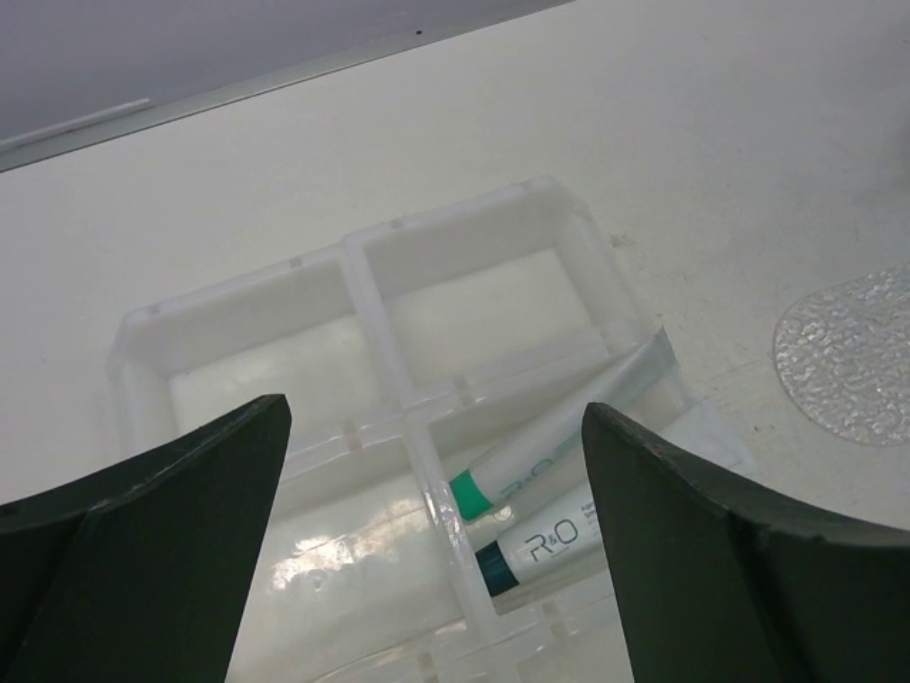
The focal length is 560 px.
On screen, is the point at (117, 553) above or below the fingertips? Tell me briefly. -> In the image, the point at (117, 553) is below the fingertips.
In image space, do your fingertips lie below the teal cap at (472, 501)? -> No.
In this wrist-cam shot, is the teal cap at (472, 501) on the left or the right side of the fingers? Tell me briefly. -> For alignment with the teal cap at (472, 501), the direction of travel is right.
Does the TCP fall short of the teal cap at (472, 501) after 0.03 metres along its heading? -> yes
